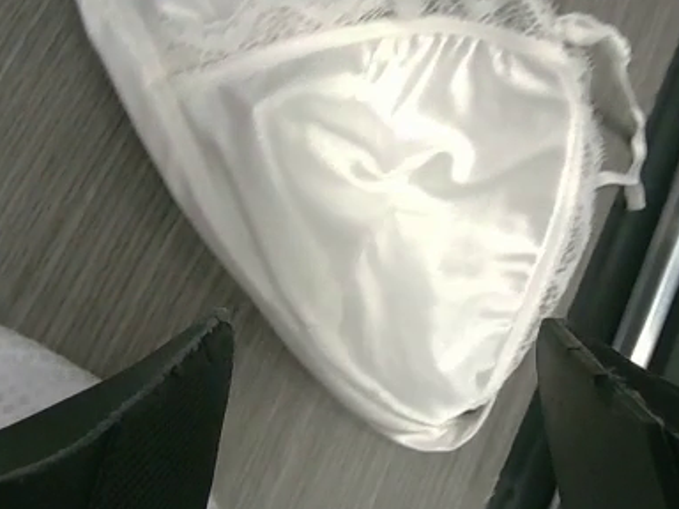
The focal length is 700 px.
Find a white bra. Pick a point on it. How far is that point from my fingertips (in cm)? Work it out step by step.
Where the fingertips would meet: pixel (391, 324), depth ≈ 14.9 cm
White bra: pixel (366, 121), depth ≈ 21.4 cm
Forward = object depth - fingertip depth = 21.4 - 14.9 = 6.5 cm
Right of the fingertips ≈ -0.9 cm
Down from the fingertips ≈ -5.4 cm
Distance = sqrt(forward^2 + right^2 + down^2) = sqrt(6.5^2 + (-0.9)^2 + (-5.4)^2) = 8.5 cm
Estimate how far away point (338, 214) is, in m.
0.213
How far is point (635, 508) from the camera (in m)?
0.087
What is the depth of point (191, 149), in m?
0.203
